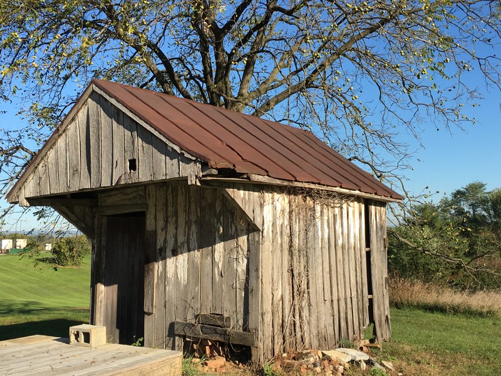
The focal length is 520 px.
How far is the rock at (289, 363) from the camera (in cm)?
687.9
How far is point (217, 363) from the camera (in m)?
6.887
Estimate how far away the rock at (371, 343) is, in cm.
943.0
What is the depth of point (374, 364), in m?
7.590
